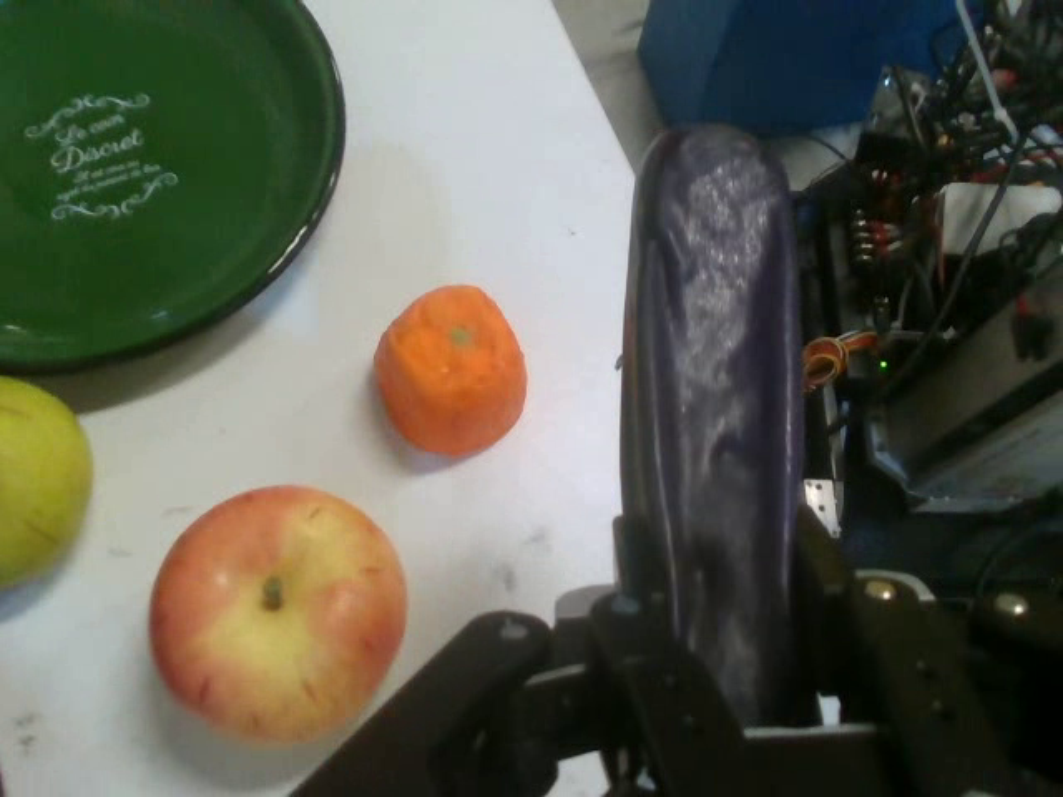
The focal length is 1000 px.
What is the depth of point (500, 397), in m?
0.39
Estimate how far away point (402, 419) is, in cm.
39.5
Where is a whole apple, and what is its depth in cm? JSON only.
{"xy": [278, 610], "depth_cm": 31.4}
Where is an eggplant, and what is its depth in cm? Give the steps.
Position in the image: (713, 417)
Opposite edges: (622, 425), (803, 425)
Size in pixels = 803 - 622 = 181 px
Physical size ≈ 3.1 cm
Depth = focal length * physical size / size in pixels = 1000 * 3.1 / 181 = 17.1 cm
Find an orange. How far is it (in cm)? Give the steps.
Position in the image: (450, 371)
Opposite edges: (413, 301), (487, 448)
Size in pixels = sqrt((487 - 413)^2 + (448 - 301)^2) = 165 px
Physical size ≈ 6.7 cm
Depth = focal length * physical size / size in pixels = 1000 * 6.7 / 165 = 40.6 cm
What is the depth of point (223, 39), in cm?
46.3
